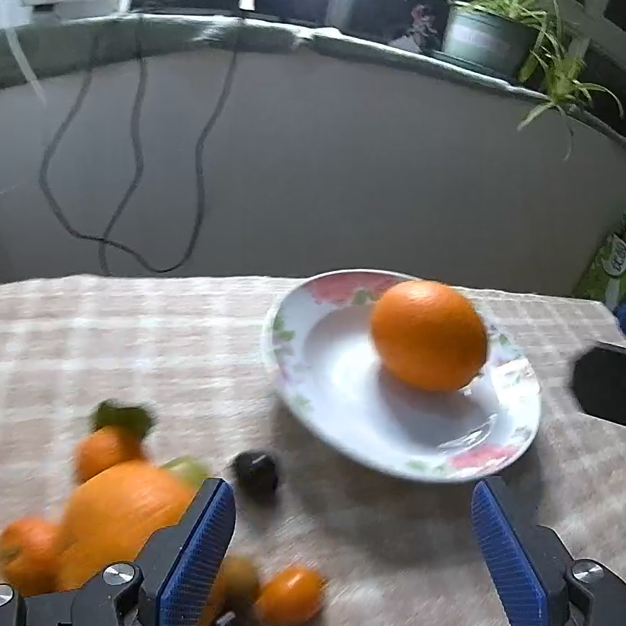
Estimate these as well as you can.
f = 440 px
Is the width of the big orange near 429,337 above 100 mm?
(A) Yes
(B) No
B

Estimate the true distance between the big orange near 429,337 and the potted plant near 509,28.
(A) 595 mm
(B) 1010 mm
A

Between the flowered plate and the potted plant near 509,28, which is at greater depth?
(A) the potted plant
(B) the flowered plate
A

